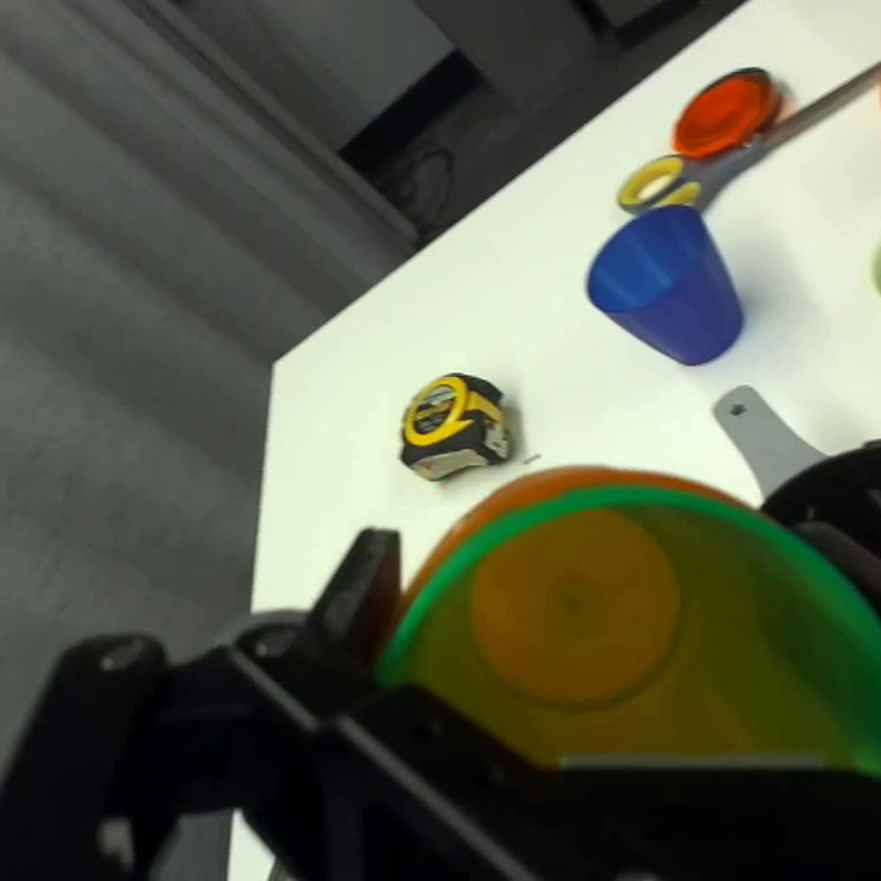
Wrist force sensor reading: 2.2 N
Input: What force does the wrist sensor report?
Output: The wrist sensor reports a force of 2.2 N.
Input: Is the object seen at (860, 685) or the blue cup seen at (671, 294) the nearer one?
Output: The object seen at (860, 685)
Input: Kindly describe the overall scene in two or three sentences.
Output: Several household items, including a tape measure, a cup and a pair of scissors, are spread across a table. Parts of a dark gripper and translucent, rounded green and orange objects fill the foreground. Grey, curtain-like folds and a dim floor area lie beyond the table.
Input: Can you estimate how wide the blue cup seen at (671, 294) actually is?
Output: 7.3 cm
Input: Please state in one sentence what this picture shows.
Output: The picture shows a close view from a black gripper near nested, translucent green and orange round objects, above a table holding a tape measure, a cup, scissors and other items.
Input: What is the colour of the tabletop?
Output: The tabletop is white.
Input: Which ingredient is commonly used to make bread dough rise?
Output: Yeast
